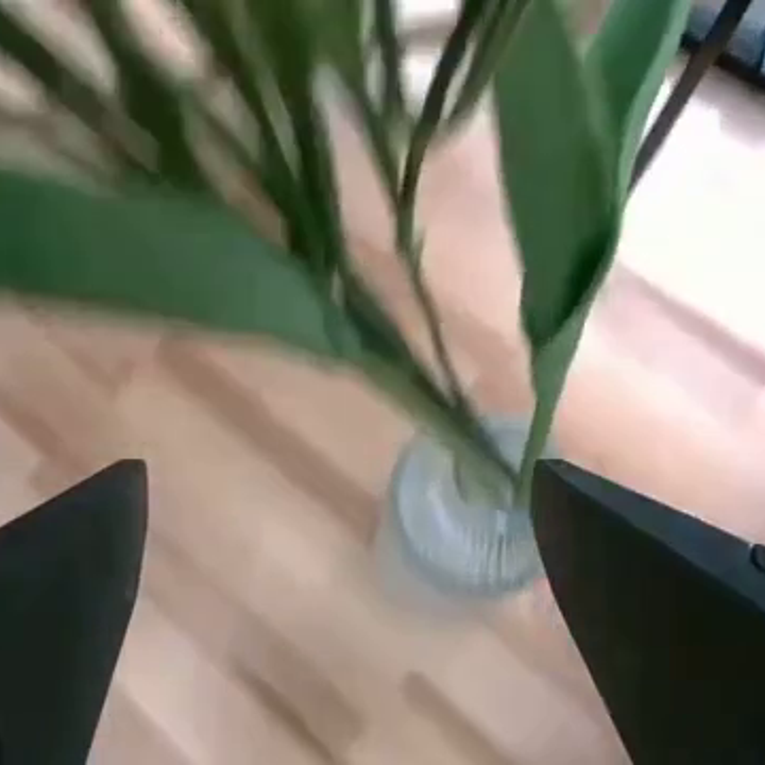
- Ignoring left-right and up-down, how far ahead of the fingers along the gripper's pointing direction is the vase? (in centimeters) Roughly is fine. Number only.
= 17
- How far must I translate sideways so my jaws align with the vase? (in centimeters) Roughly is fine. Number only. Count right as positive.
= 6
